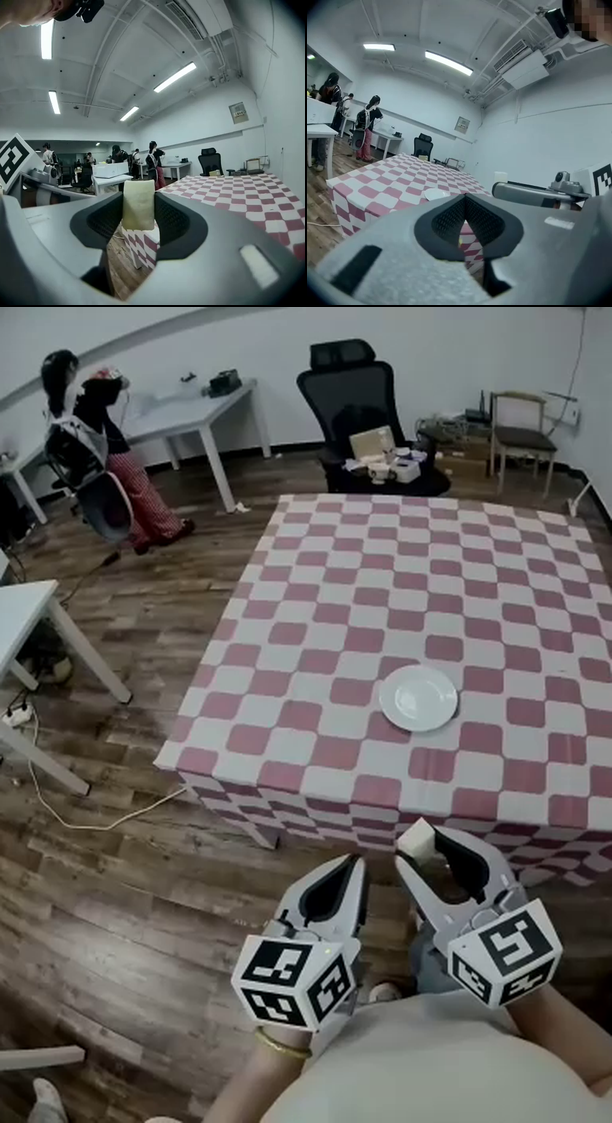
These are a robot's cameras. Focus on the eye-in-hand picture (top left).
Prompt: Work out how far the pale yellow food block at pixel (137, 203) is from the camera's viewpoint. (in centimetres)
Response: 9.3

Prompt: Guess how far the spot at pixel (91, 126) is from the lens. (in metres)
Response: 3.714

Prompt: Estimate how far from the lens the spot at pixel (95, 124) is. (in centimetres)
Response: 381.5

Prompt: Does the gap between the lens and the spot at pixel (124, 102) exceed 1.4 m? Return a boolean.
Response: True

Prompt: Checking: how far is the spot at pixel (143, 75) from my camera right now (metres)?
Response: 2.157

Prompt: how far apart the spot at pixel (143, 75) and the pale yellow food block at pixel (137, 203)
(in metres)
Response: 3.118

